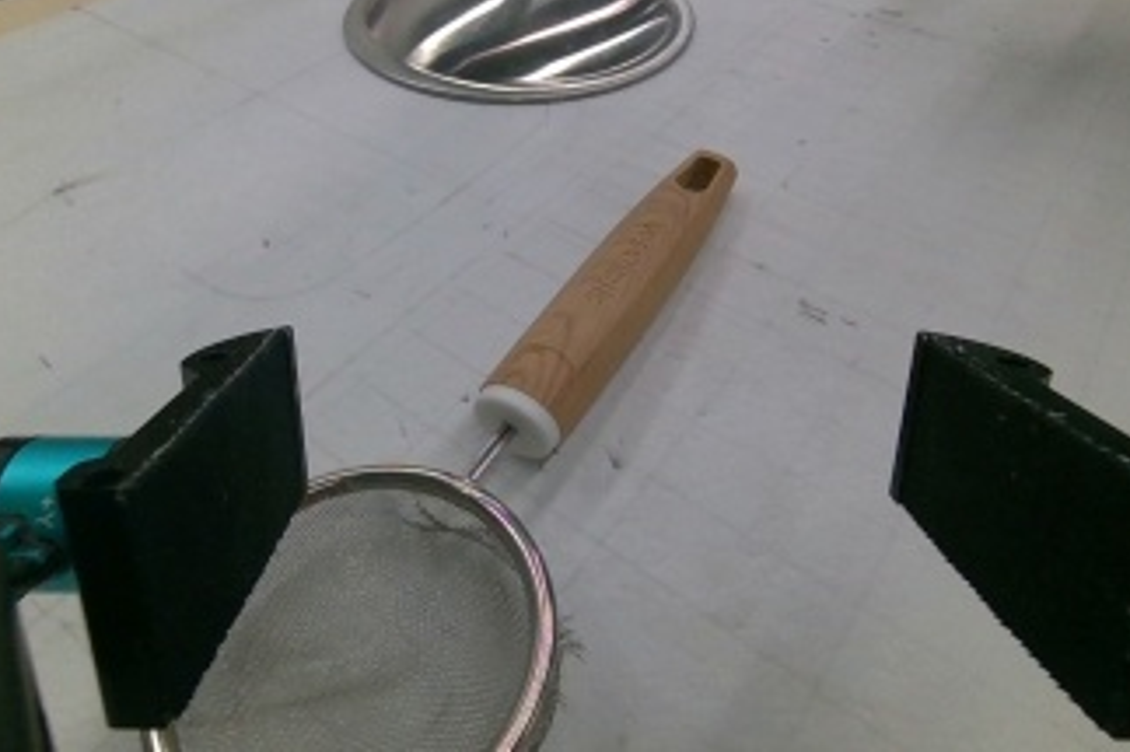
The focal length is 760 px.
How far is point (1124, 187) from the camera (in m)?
0.244
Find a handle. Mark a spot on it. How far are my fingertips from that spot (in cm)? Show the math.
Where the fingertips would meet: pixel (589, 382), depth ≈ 11.4 cm
Handle: pixel (547, 379), depth ≈ 16.3 cm
Forward = object depth - fingertip depth = 16.3 - 11.4 = 4.9 cm
Right of the fingertips ≈ -0.5 cm
Down from the fingertips ≈ 0.3 cm
Distance = √(forward² + right² + down²) = √(4.9² + (-0.5)² + 0.3²) = 4.9 cm
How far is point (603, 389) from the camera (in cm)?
18.7
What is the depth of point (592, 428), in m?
0.179
